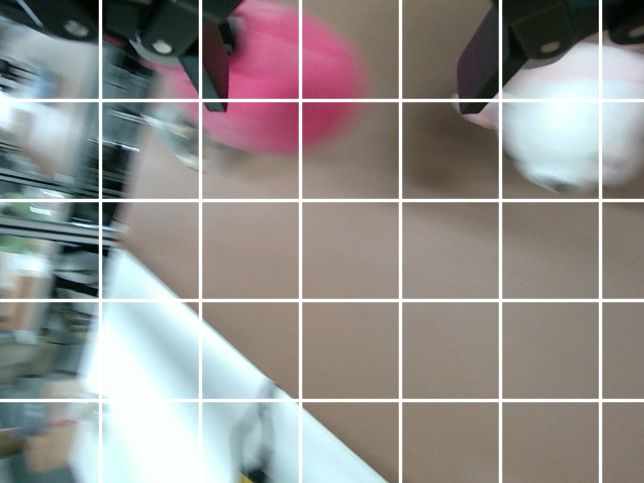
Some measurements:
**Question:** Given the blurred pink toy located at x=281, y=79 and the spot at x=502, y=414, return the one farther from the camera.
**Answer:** the spot at x=502, y=414

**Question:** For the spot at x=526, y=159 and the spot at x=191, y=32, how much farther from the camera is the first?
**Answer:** around 21.7cm

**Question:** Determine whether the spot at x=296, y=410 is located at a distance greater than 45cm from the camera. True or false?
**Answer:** true

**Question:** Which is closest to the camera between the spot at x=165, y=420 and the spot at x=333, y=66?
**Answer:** the spot at x=333, y=66

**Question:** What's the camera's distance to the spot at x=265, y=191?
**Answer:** around 72.6cm

